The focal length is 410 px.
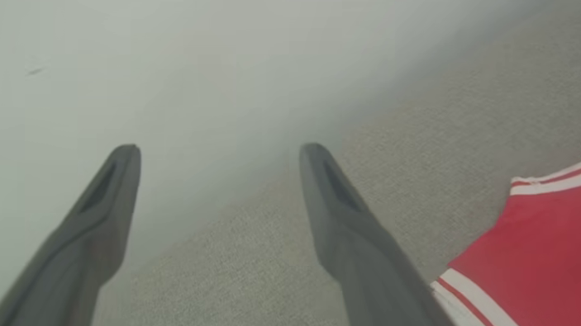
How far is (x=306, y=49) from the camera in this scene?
0.474 m

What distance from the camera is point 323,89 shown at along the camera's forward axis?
51.8 cm

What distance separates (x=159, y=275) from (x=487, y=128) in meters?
0.313

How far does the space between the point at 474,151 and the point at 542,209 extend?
0.231 feet

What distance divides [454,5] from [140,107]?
16.44 inches

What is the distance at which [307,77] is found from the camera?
49.6 cm

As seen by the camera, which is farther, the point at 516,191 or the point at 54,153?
the point at 54,153

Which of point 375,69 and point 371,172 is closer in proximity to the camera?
point 371,172

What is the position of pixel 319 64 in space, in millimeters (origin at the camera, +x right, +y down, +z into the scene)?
(34, -120, 494)

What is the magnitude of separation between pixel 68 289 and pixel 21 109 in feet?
1.244

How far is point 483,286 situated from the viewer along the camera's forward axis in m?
0.276

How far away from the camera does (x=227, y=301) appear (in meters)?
0.319

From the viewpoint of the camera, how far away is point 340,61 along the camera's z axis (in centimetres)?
50.7

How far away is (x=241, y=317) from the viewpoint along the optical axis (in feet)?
1.000

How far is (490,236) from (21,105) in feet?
1.359

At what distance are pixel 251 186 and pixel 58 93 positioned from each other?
27.2cm

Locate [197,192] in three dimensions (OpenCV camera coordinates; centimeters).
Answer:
(-12.1, 3.9, 51.9)

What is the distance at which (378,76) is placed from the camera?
0.547 m

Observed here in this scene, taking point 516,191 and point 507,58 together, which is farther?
point 507,58

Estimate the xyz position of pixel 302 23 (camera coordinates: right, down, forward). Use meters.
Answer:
(0.013, -0.157, 0.451)

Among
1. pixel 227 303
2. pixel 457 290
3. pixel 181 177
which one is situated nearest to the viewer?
pixel 457 290

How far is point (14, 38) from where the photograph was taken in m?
0.325

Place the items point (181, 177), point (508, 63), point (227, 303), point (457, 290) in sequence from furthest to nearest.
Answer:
point (181, 177) > point (508, 63) > point (227, 303) > point (457, 290)
